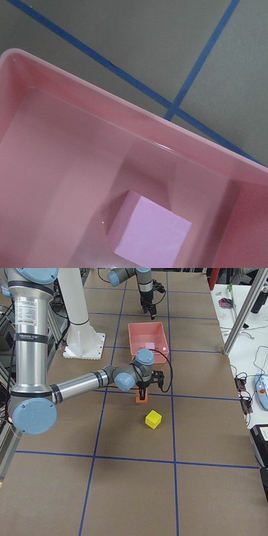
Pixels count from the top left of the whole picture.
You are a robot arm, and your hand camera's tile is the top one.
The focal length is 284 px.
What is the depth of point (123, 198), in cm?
35.4
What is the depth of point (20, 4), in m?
0.37
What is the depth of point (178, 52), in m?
0.38
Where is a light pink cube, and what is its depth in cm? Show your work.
Position in the image: (150, 239)
Edge pixels: (116, 218), (179, 251)
Apparent size = sqrt((179 - 116)^2 + (251 - 218)^2) = 71 px
Physical size: about 7.7 cm
Depth = focal length * physical size / apparent size = 284 * 7.7 / 71 = 30.8 cm
